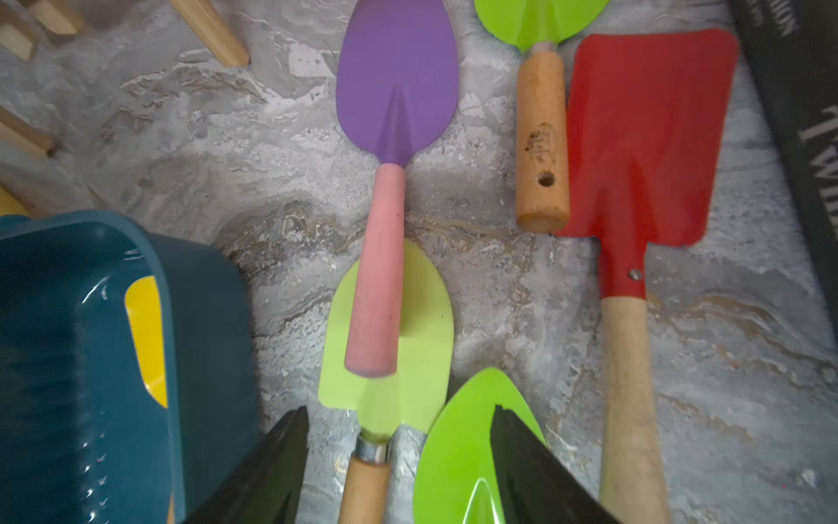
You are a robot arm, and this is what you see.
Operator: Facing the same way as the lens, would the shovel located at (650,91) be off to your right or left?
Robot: right
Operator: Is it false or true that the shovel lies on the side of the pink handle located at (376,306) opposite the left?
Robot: true
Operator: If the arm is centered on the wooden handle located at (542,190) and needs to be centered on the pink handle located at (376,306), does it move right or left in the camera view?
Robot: left
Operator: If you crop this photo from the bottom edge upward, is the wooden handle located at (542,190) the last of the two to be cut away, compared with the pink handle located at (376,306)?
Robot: yes
